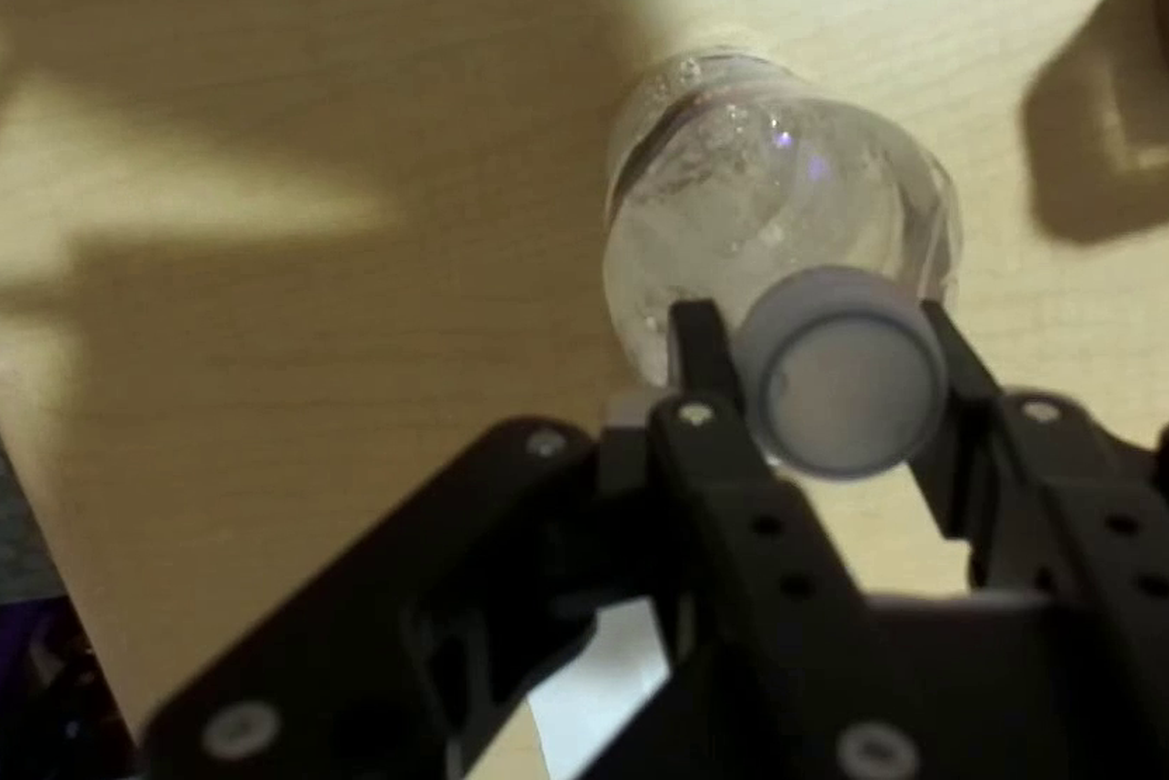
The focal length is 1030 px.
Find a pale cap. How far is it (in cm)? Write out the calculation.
Pixel: (846, 402)
Edges: (813, 267), (870, 476)
Size in the image = √((870 − 813)² + (476 − 267)²) = 217 px
Real size ≈ 3.2 cm
Depth = focal length × real size / size in the image = 1030 × 3.2 / 217 = 15.2 cm
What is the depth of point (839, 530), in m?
0.366
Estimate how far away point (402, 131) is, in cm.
32.8
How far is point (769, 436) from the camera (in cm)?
15.2
